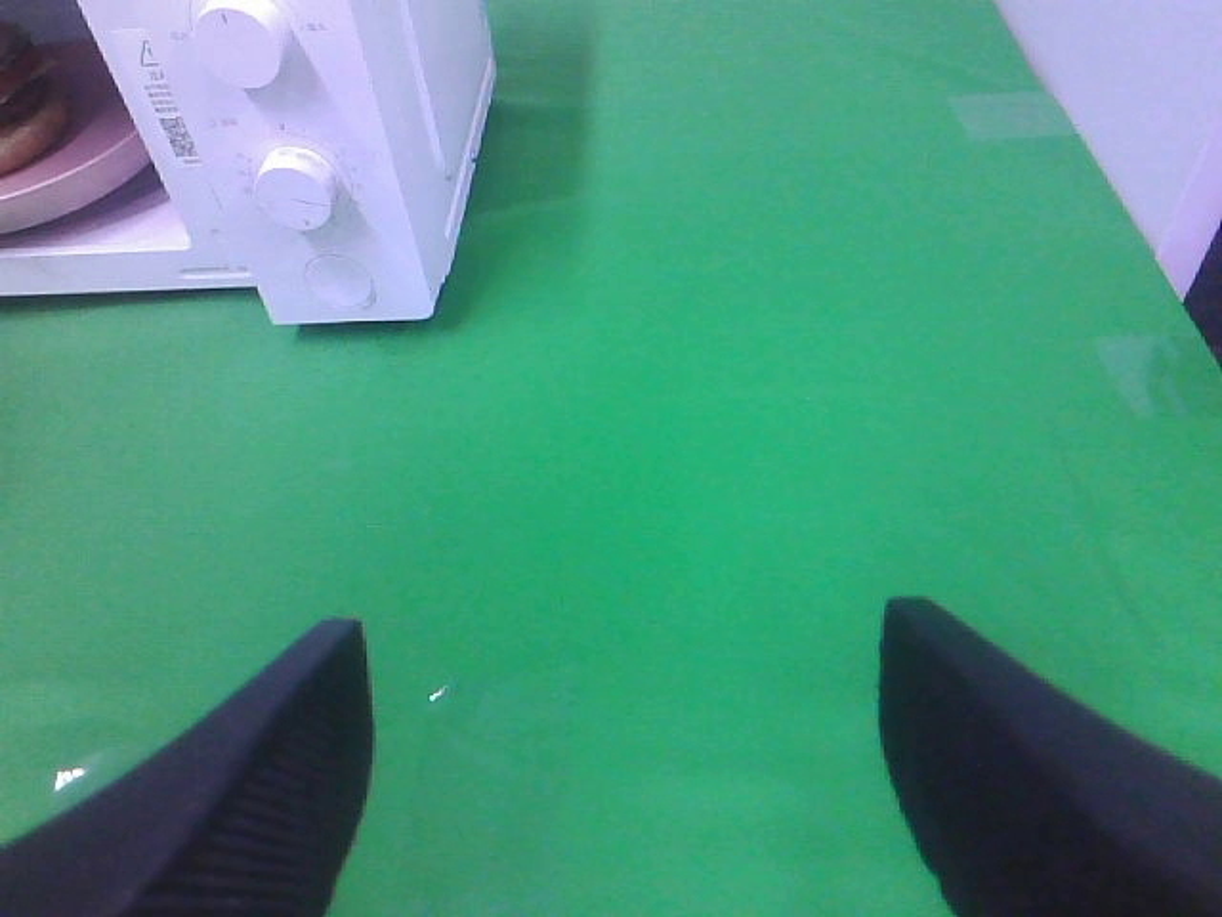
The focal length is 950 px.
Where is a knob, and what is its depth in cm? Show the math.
Pixel: (239, 37)
Endpoints: (195, 44), (289, 44)
Size in pixels = 289 − 195 = 94 px
Physical size ≈ 3.7 cm
Distance = focal length × physical size / size in pixels = 950 × 3.7 / 94 = 37.4 cm
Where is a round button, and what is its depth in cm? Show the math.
Pixel: (337, 277)
Endpoints: (308, 282), (373, 282)
Size in pixels = 373 − 308 = 65 px
Physical size ≈ 3.4 cm
Distance = focal length × physical size / size in pixels = 950 × 3.4 / 65 = 49.7 cm
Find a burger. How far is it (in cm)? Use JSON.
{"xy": [31, 100], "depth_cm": 57.4}
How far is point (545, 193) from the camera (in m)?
0.622
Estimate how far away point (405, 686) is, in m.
0.393
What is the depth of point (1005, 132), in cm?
64.8
